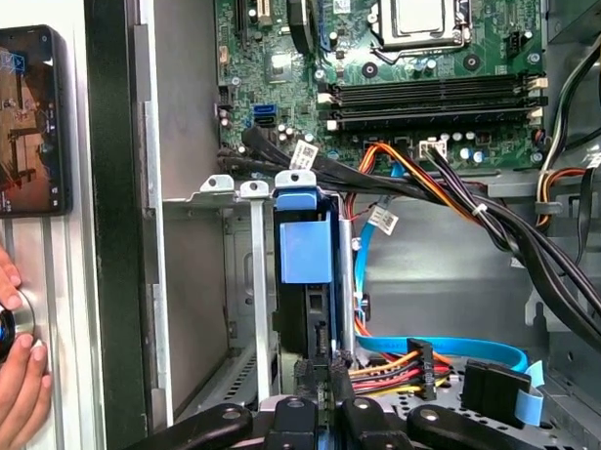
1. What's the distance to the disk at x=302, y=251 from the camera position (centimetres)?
The distance from the camera to the disk at x=302, y=251 is 16.4 cm.
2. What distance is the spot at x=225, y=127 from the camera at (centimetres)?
By my estimate, the spot at x=225, y=127 is 30.6 cm from the camera.
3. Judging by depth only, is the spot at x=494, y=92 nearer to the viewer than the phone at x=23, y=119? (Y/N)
Y
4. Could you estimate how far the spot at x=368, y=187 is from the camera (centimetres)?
The z-distance from the camera to the spot at x=368, y=187 is 24.2 cm.
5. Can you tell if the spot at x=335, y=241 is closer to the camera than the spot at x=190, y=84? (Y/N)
Y
